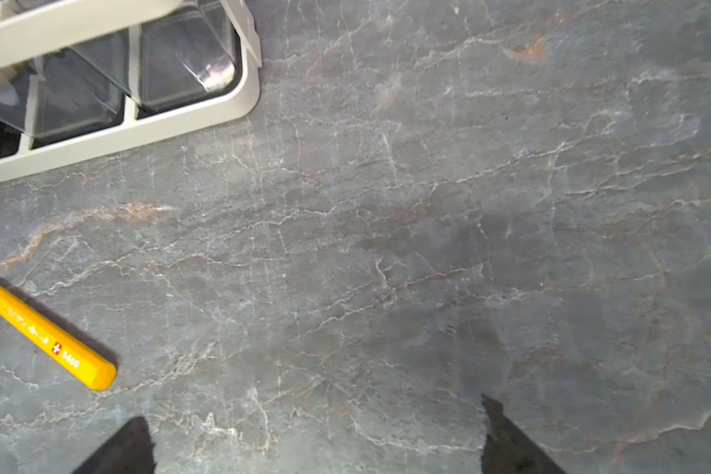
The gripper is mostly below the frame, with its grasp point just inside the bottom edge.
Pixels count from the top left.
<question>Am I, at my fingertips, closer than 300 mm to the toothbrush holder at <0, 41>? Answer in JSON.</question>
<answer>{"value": true}</answer>
